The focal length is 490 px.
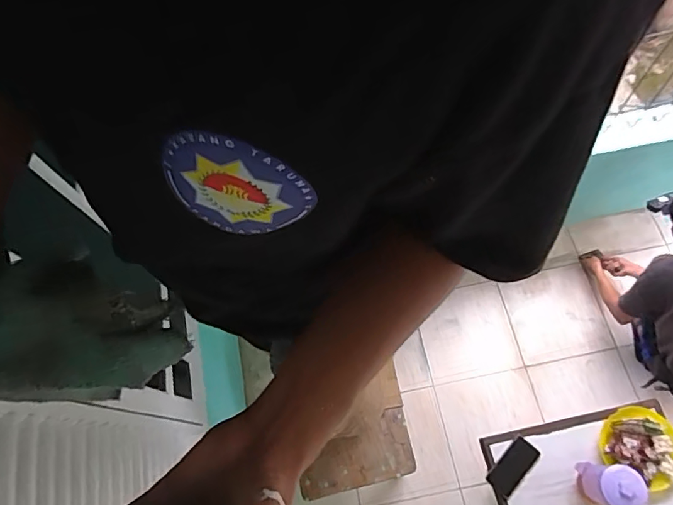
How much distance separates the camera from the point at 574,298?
2.184m

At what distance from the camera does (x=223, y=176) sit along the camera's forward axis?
0.211 m

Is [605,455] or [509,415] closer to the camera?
[605,455]

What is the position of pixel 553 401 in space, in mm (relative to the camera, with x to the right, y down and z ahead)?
(892, 612, 2040)

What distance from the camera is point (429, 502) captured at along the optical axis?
192.2 centimetres

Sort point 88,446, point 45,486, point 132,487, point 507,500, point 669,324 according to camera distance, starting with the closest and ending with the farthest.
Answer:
point 45,486
point 88,446
point 132,487
point 507,500
point 669,324

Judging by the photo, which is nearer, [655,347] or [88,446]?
[88,446]

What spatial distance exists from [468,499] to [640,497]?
84.9 cm

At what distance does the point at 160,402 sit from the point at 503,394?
55.75 inches

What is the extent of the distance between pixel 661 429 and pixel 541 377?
719mm

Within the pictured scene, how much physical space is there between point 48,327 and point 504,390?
2014 millimetres

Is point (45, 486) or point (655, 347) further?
point (655, 347)

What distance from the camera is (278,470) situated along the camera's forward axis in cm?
30.2

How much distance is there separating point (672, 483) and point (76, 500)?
1.444 m

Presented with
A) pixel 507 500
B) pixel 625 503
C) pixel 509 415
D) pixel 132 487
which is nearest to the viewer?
pixel 132 487

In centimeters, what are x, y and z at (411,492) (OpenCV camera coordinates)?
(29.1, 93.7, 193.9)

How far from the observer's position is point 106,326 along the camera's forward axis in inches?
15.56

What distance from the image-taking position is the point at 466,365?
214.1cm

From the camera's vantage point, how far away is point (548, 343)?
2.139 m

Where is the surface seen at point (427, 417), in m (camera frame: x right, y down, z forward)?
(0.378, 0.689, 2.065)

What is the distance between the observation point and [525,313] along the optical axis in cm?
219.3

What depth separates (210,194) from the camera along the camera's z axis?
0.225 metres

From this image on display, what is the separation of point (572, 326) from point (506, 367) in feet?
1.132
